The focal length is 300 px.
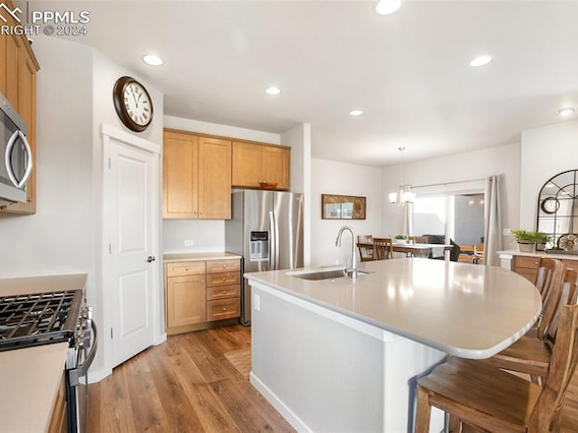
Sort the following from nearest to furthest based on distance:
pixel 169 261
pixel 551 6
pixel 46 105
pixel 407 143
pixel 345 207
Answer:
pixel 551 6
pixel 46 105
pixel 169 261
pixel 407 143
pixel 345 207

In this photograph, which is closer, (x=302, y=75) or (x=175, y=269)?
(x=302, y=75)

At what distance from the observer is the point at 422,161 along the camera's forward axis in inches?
262

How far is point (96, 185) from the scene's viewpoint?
2.46 m

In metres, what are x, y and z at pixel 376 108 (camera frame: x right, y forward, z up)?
(1.07, 3.69, 1.34)

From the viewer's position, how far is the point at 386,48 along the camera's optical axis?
7.81 ft

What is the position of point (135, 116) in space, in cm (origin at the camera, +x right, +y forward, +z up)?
(-147, 286, 96)

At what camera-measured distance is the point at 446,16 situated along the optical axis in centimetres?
202

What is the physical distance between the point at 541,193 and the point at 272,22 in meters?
4.46

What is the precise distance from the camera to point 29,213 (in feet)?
7.10

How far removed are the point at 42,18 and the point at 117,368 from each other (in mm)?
2806

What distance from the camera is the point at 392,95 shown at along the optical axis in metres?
3.30

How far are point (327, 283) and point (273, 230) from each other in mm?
2086

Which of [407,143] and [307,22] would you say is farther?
[407,143]

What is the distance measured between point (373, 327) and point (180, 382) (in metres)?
1.91

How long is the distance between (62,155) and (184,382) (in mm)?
2089

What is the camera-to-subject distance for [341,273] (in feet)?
8.21

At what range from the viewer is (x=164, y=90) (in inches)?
126

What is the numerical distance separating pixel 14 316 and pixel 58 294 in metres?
0.42

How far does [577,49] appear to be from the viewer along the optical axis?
7.86 ft

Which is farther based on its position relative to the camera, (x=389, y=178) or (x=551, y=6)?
(x=389, y=178)

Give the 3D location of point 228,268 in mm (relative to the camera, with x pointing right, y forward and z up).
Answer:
(-777, 3821, -672)

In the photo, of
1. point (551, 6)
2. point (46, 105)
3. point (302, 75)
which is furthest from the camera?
point (302, 75)
